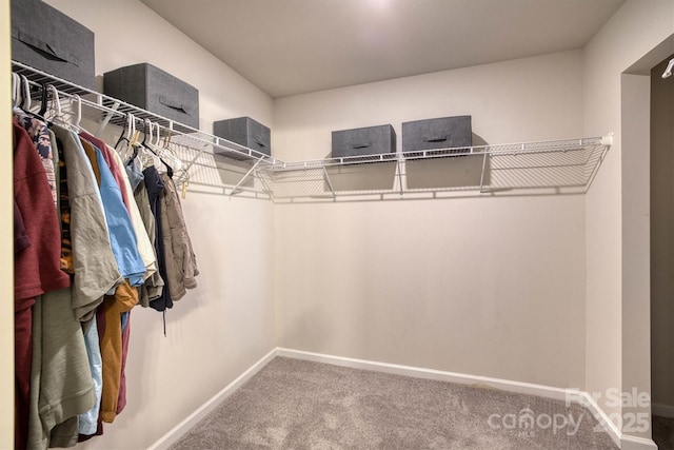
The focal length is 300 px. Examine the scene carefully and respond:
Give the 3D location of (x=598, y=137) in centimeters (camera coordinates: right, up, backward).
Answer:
(159, 53, -184)

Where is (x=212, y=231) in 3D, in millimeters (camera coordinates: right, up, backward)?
(-846, -43, -2049)

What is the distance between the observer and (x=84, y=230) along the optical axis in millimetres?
909

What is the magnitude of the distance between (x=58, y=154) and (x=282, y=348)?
93.0 inches

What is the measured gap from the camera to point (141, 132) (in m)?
1.54

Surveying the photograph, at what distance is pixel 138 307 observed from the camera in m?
1.54

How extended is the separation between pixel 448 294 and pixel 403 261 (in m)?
0.41

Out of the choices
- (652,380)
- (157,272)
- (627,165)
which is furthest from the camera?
(652,380)

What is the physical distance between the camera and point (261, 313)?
2617 mm

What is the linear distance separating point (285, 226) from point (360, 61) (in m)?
1.48

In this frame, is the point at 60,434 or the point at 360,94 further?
the point at 360,94

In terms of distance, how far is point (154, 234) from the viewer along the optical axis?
4.19ft

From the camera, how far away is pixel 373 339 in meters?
2.54

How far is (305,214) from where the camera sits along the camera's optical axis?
2721mm

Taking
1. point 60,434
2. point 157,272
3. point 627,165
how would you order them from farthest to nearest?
1. point 627,165
2. point 157,272
3. point 60,434

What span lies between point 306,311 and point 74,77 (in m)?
2.21

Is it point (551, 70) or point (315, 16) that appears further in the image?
point (551, 70)

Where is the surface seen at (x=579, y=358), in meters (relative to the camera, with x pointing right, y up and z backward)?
(1.67, -0.92, -2.09)

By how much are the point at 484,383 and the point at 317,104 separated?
261 centimetres

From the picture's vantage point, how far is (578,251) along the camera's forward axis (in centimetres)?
208

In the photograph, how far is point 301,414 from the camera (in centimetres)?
196

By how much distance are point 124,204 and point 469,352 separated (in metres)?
2.39
